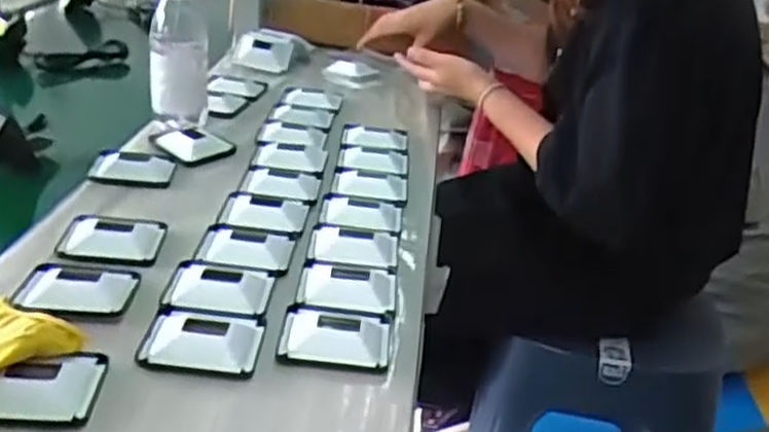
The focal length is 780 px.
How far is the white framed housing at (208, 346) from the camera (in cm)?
53.9
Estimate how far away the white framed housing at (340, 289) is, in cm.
62.1
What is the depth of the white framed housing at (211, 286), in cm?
59.5
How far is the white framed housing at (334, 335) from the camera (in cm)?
56.5
